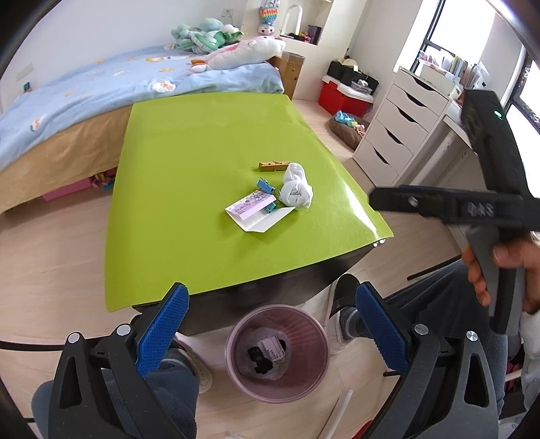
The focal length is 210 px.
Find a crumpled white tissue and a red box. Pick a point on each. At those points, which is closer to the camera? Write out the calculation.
Crumpled white tissue: pixel (296, 190), depth ≈ 29.9 cm
Red box: pixel (344, 98), depth ≈ 136.3 cm
Compare the depths: 29.9 < 136.3
Answer: crumpled white tissue
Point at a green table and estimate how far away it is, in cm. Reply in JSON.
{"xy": [189, 176], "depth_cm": 31.0}
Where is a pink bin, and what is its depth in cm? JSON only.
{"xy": [277, 351], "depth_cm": 47.5}
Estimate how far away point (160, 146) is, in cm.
33.8
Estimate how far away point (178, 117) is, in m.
0.409
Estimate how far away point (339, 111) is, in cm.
131.7
